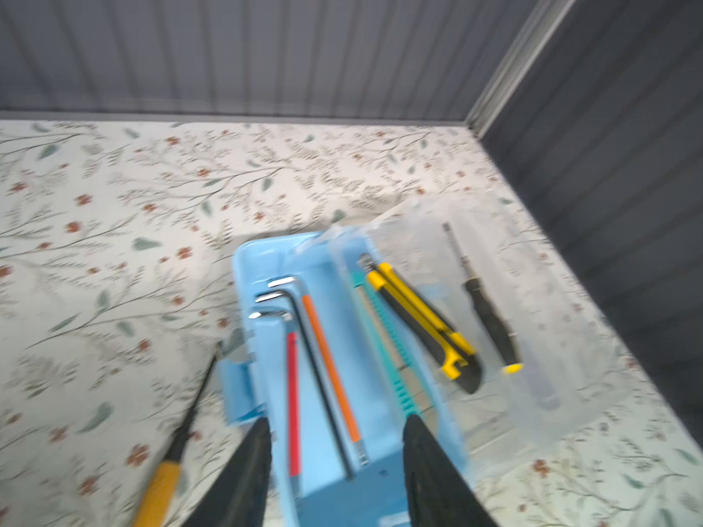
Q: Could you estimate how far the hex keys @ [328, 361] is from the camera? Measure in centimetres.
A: 33.0
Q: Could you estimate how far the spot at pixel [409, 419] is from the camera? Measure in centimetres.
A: 9.3
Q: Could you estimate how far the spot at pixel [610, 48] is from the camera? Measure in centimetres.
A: 50.6
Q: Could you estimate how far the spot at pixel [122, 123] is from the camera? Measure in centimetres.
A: 42.9
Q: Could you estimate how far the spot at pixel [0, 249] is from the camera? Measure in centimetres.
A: 29.8
